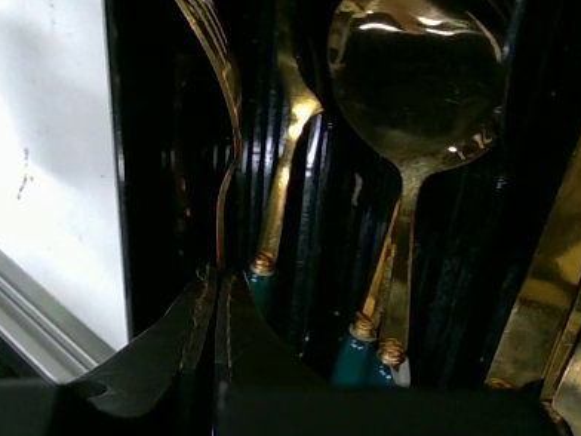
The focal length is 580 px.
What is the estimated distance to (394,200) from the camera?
0.501 feet

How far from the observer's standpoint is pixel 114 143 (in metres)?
0.15

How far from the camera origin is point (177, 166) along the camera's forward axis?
16.8 centimetres

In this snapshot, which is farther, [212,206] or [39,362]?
[39,362]

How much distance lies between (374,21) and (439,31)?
1.3cm

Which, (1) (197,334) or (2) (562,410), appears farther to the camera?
(2) (562,410)

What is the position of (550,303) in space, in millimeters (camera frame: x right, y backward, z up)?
(58, -135, -19)

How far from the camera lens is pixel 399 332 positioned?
6.32 inches

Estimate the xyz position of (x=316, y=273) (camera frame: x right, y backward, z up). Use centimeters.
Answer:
(0.7, -17.6, -1.7)

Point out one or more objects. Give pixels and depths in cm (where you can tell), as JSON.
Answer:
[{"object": "tilted gold fork", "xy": [203, 33]}, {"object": "black tray", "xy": [120, 122], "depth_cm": 14.2}]

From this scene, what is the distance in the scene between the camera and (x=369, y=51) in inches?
4.53

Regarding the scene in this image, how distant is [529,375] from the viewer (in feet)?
0.47

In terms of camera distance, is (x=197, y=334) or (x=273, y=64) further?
(x=273, y=64)

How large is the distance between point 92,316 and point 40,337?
79 millimetres

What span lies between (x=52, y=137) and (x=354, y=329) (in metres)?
0.17

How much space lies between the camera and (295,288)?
0.18 meters

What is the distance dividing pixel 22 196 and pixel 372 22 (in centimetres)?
25.3

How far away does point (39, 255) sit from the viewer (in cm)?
31.8
